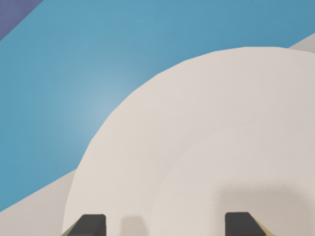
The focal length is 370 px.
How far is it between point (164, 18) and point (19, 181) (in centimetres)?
14.7

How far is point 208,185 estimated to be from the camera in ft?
0.721

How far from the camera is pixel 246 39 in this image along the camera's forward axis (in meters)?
0.255

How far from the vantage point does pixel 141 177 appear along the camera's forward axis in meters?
0.220

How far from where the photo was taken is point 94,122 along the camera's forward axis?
245 mm

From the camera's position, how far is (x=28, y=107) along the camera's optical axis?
25.3 centimetres

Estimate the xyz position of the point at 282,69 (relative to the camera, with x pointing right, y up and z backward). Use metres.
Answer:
(0.077, 0.030, -0.230)

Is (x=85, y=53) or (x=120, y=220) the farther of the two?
(x=85, y=53)

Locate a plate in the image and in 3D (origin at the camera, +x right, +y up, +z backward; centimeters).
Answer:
(230,158), at (4.3, -2.4, -22.4)

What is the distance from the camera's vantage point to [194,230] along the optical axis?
0.212 metres

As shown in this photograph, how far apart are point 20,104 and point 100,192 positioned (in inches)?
3.46

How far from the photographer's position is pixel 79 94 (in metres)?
0.253

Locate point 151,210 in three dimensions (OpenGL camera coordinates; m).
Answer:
(-0.003, -0.054, -0.218)

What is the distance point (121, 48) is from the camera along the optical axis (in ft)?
0.858

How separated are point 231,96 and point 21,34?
0.516 ft

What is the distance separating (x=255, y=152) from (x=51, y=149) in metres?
0.128
